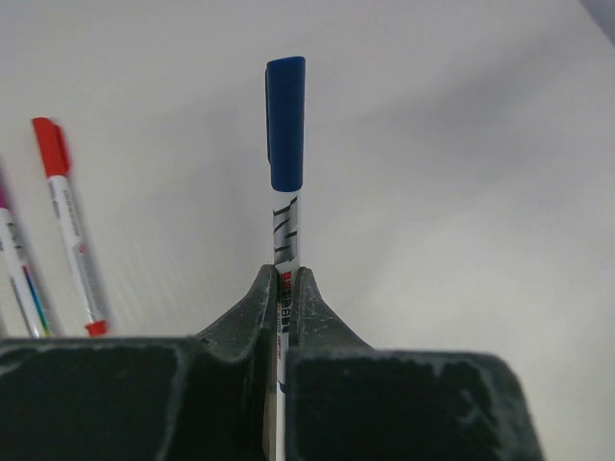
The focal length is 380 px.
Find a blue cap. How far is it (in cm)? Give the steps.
Location: (284, 76)
Edge pixels: (284, 59), (284, 191)
Size in pixels = 191 - 59 = 132 px
Real size ≈ 4.1 cm
Depth = focal length · real size / size in pixels = 380 · 4.1 / 132 = 11.8 cm
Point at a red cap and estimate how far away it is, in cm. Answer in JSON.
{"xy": [50, 138], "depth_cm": 23.1}
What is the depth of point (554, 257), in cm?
31.8
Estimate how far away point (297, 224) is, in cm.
13.4
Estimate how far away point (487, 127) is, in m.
0.347
